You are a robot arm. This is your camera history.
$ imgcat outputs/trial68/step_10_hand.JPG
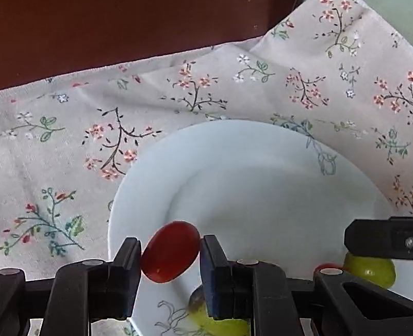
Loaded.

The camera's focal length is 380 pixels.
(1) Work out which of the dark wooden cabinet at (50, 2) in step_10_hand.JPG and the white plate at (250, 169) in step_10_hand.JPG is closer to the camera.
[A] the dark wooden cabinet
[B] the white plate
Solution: [A] the dark wooden cabinet
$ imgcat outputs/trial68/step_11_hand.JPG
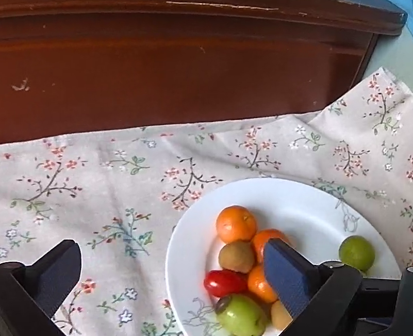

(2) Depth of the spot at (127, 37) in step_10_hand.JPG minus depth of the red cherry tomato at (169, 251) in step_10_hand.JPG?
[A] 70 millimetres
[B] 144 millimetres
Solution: [B] 144 millimetres
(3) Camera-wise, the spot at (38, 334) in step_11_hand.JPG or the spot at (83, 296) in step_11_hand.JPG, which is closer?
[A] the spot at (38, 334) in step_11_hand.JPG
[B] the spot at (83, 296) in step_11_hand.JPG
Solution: [A] the spot at (38, 334) in step_11_hand.JPG
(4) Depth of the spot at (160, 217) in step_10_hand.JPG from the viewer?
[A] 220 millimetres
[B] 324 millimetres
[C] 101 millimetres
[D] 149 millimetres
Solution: [A] 220 millimetres
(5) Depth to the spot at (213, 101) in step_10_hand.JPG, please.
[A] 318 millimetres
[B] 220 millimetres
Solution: [A] 318 millimetres
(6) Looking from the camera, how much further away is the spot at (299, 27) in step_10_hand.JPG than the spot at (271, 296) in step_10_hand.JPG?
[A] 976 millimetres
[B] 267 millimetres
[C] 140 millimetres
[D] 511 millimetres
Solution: [B] 267 millimetres
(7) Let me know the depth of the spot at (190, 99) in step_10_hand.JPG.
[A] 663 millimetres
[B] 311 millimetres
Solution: [B] 311 millimetres
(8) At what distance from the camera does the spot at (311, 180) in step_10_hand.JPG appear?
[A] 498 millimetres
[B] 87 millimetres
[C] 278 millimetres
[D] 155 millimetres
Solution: [C] 278 millimetres
